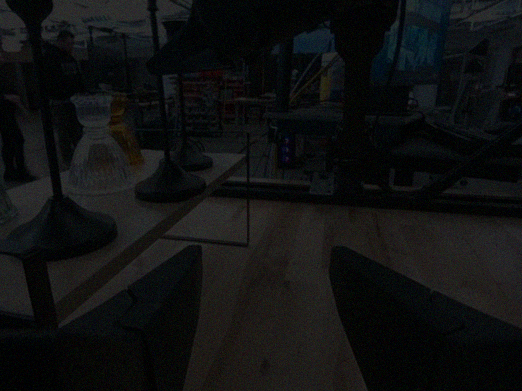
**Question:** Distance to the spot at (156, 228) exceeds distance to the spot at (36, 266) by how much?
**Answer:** Looks like 11.8 centimetres.

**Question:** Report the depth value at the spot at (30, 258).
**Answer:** 15.9 centimetres or so.

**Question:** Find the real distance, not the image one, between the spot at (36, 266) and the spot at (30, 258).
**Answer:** 0.6 centimetres or so.

